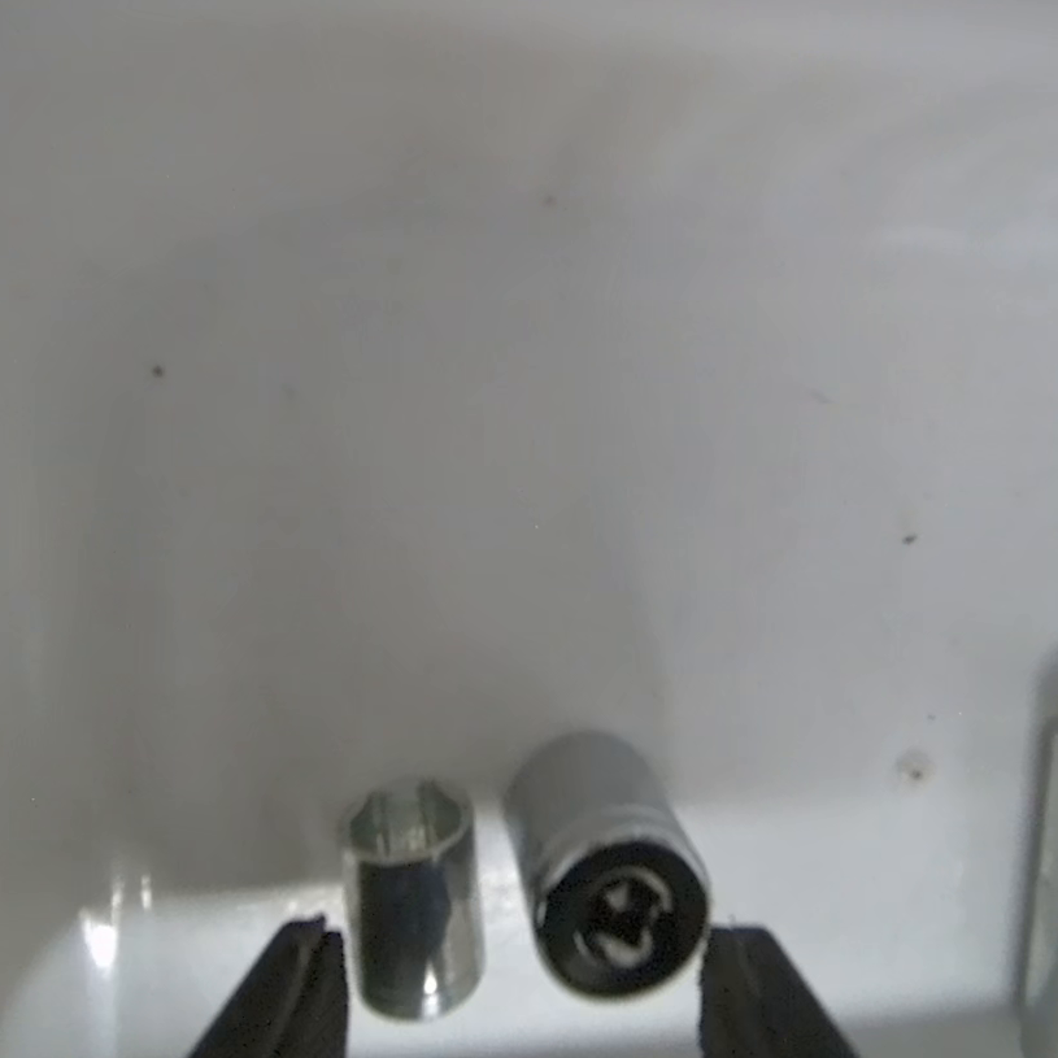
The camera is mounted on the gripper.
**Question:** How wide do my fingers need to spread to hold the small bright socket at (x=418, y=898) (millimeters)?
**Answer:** 15 mm

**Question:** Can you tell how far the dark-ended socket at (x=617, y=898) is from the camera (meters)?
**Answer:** 0.092 m

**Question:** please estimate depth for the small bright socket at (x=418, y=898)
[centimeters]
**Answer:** 9.4 cm

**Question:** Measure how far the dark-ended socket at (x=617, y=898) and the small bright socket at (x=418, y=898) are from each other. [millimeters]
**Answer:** 21 mm

